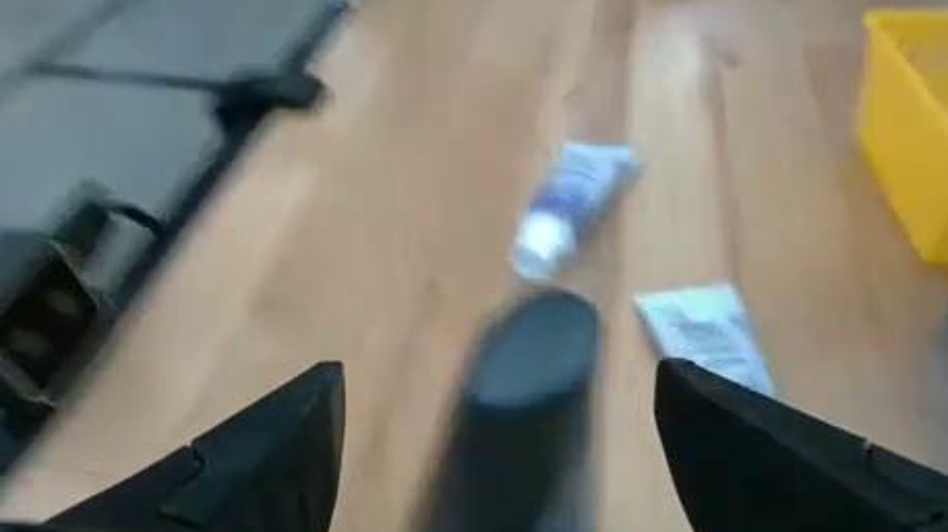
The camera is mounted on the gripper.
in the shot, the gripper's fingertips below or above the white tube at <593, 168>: Below.
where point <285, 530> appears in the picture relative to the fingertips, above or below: Below.
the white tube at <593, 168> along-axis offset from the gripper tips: 0.192 metres.
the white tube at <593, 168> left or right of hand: Right.
